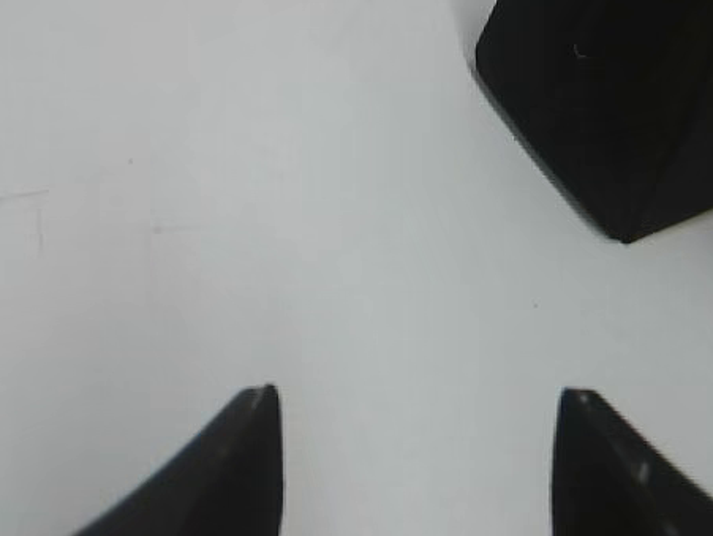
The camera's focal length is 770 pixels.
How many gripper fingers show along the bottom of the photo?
Two fingers
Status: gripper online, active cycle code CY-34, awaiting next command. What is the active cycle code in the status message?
The active cycle code is CY-34.
Is the spot at pixel (244, 522) at less than 20 cm from the camera?
Yes.
The spot at pixel (402, 381) — depth in cm? Digits only.
38.0
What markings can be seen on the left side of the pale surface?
Faint thin lines
For the spot at pixel (244, 369) and the spot at pixel (81, 154), whose distance to the camera is larger?
spot at pixel (81, 154)
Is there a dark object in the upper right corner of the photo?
Yes, a dark object is in the upper right corner.
I need to know which is nearer the camera, the spot at (641, 70) or the spot at pixel (143, 54).
spot at (641, 70)
